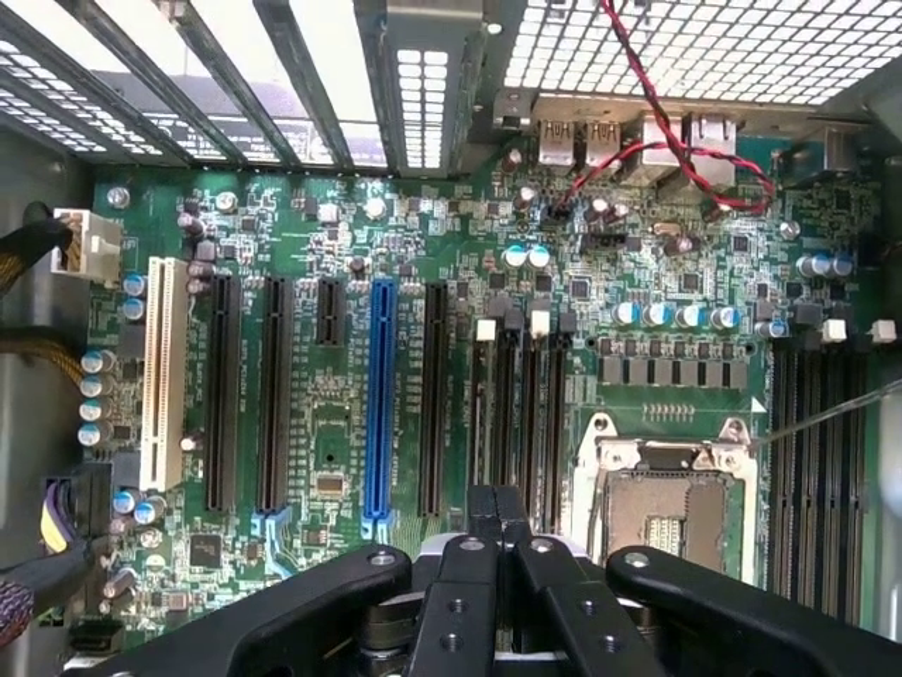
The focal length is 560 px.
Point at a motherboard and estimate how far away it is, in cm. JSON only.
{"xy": [333, 351], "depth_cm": 22.1}
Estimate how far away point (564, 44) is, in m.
0.16
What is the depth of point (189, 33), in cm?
12.4
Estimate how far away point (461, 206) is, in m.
0.22
